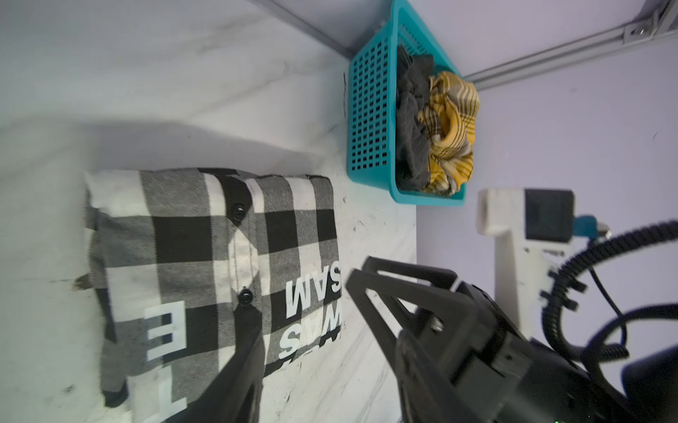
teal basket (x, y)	(x=366, y=109)
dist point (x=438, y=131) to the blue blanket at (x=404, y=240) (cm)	blue blanket not found
